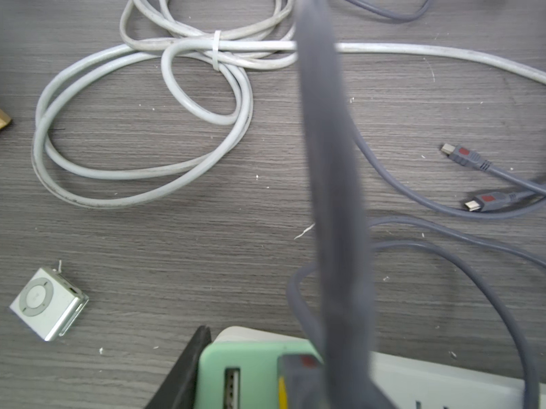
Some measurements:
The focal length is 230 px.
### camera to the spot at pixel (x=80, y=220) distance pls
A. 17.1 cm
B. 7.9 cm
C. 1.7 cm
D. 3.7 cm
A

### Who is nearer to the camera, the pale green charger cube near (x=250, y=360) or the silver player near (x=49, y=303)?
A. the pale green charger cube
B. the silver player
A

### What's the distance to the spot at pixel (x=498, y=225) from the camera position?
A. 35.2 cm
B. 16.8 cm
B

